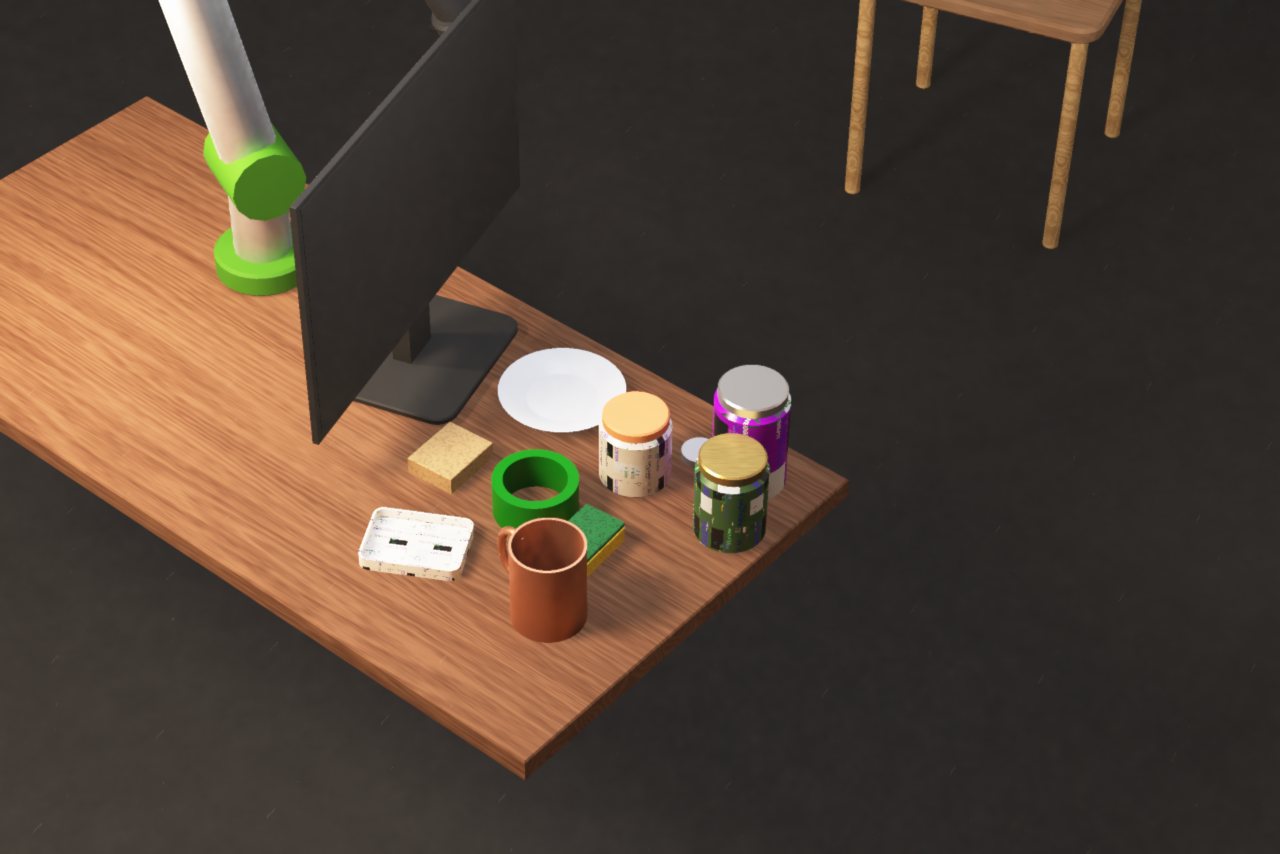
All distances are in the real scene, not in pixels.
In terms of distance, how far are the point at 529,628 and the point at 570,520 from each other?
0.17 metres

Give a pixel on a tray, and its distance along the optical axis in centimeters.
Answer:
(416, 544), 292.4 centimeters

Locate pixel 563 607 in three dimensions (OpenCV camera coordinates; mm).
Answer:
(-83, 197, 2783)

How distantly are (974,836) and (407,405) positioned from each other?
41.90 inches

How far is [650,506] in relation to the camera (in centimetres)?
298.1

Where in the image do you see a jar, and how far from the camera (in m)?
(731, 493), 2.854 m

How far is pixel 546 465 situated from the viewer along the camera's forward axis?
2978mm

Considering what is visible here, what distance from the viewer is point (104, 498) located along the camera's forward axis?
9.891 feet

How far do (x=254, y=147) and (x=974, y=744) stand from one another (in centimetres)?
136.4

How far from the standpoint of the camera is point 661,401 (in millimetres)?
2968

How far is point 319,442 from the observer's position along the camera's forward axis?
2.93m

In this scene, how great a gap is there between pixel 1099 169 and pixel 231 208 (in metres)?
2.06

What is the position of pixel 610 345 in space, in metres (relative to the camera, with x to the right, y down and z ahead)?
(-0.050, -0.139, 4.347)

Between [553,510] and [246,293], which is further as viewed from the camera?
[246,293]

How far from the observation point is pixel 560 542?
2.83 meters

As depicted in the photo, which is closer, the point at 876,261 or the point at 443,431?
the point at 443,431

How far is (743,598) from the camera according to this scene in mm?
3900

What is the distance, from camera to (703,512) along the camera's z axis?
289.3cm

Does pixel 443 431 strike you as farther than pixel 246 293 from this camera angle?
No
